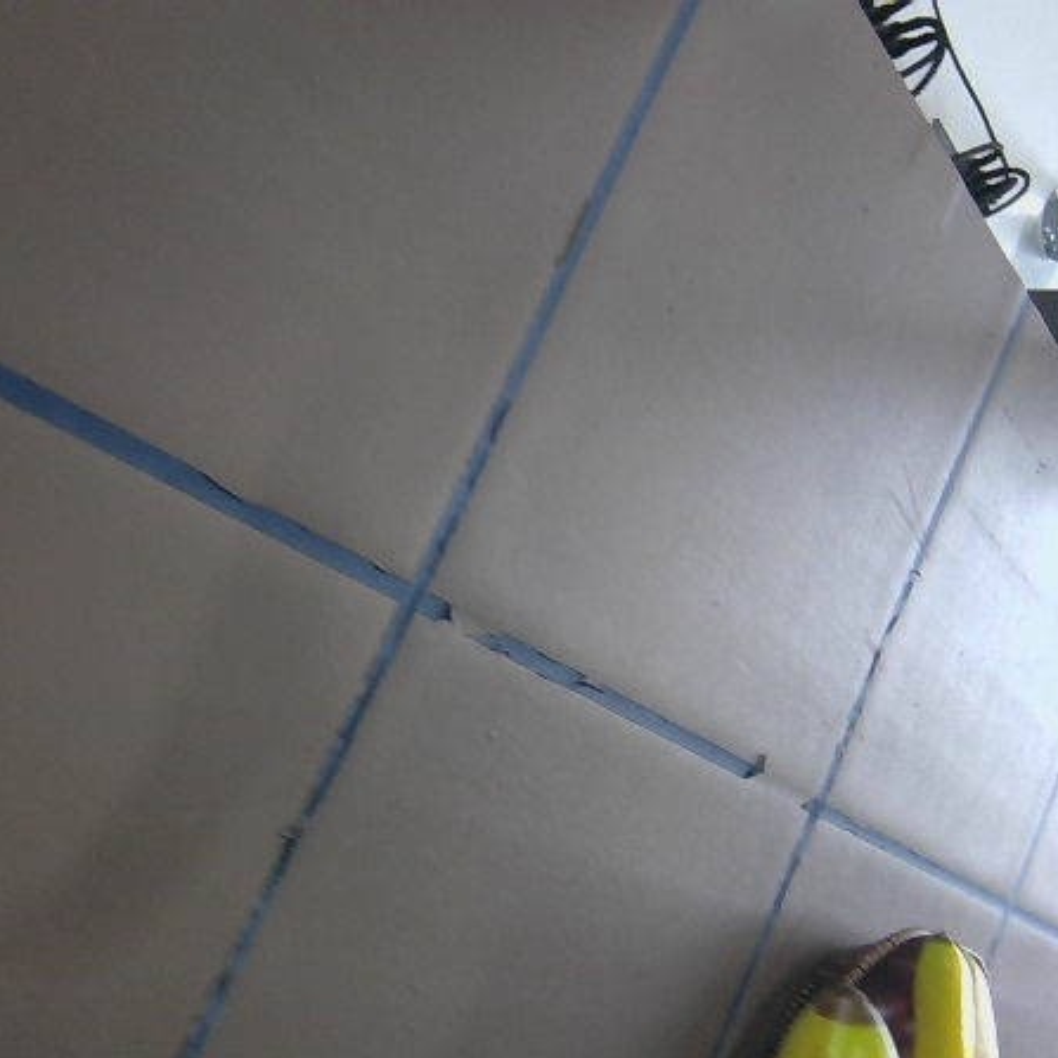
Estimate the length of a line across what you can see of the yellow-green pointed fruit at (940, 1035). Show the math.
Real size ≈ 4.1 cm
Endpoints: (913, 1034), (975, 1038)
Size in the image = sqrt((975 - 913)^2 + (1038 - 1034)^2) = 62 px
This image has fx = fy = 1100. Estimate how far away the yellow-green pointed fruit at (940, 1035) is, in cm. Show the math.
Distance from the camera = focal length * real size / size in the image = 1100 * 4.1 / 62 = 72.7 cm
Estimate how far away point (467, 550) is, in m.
0.479
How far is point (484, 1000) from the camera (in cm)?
53.8
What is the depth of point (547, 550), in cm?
51.0
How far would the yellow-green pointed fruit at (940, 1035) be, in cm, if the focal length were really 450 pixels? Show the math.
Distance from the camera = focal length * real size / size in the image = 450 * 4.1 / 62 = 29.8 cm
